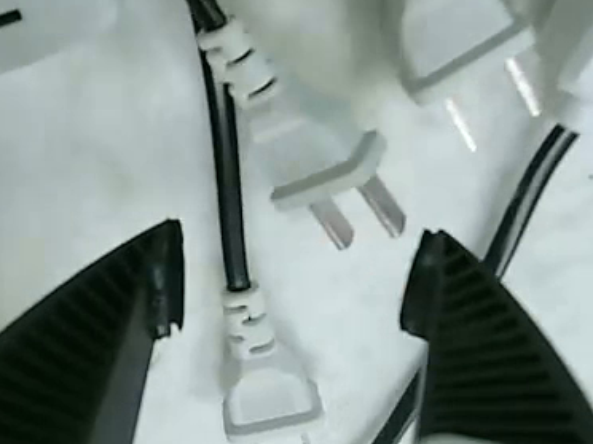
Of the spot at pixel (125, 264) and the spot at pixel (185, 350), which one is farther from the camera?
spot at pixel (185, 350)
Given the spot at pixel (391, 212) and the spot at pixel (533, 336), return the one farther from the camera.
spot at pixel (391, 212)
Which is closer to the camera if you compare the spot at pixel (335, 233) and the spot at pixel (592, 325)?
spot at pixel (335, 233)
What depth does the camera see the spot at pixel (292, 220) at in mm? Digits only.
168
